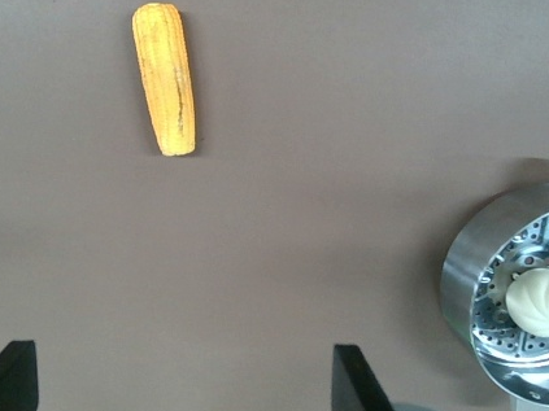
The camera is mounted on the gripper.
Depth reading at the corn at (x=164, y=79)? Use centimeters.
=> 48.4 cm
